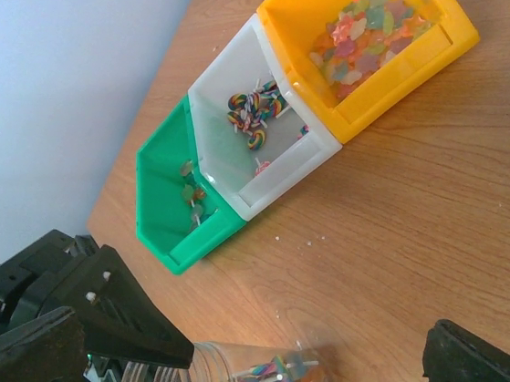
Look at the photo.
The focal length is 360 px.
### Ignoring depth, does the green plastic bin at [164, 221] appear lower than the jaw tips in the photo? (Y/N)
N

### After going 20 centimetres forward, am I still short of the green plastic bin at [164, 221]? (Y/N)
Y

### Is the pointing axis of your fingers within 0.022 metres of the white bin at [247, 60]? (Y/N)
N

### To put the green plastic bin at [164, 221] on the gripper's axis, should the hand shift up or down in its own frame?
down

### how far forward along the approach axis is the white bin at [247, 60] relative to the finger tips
36.5 centimetres

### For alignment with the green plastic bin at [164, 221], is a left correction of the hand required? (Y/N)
Y

